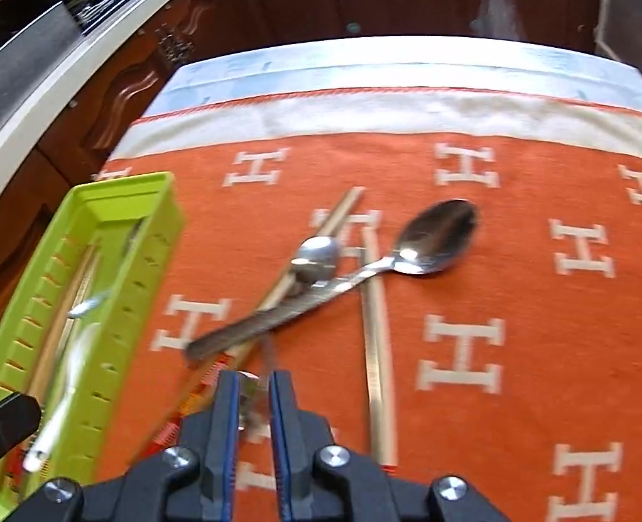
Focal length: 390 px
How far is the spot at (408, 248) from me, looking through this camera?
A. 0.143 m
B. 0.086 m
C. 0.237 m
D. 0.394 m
C.

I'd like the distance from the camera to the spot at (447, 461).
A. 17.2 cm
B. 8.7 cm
A.

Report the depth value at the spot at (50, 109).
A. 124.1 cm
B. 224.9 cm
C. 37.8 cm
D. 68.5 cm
C.

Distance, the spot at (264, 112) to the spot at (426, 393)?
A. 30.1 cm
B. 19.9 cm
A.

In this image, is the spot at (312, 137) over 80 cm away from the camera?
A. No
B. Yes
A.

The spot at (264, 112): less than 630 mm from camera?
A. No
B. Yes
B.

